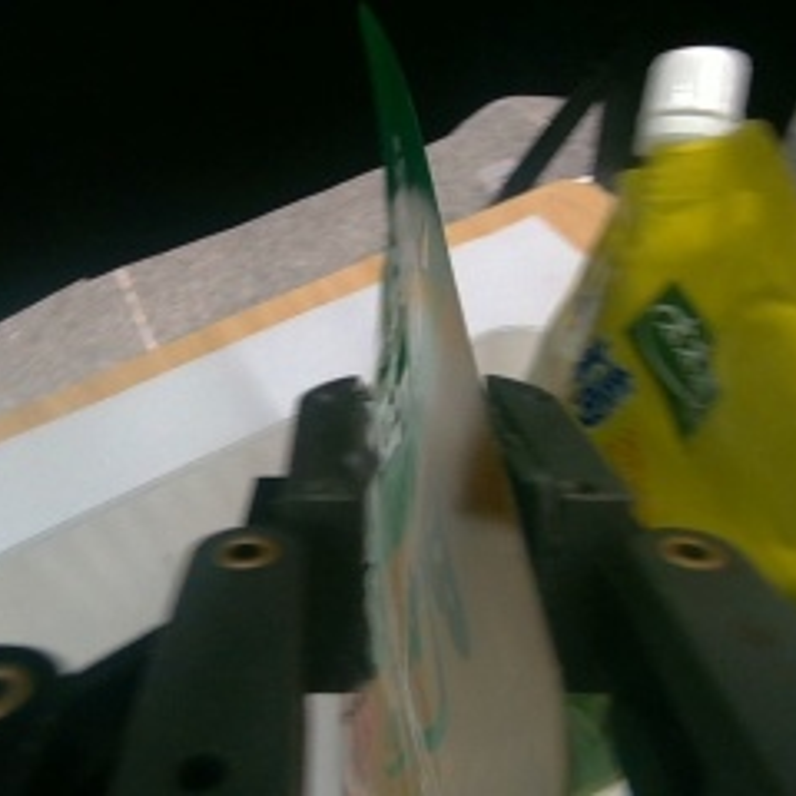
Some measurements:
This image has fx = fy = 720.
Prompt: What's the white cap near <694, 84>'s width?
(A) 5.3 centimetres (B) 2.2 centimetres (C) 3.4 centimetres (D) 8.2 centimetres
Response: (B) 2.2 centimetres

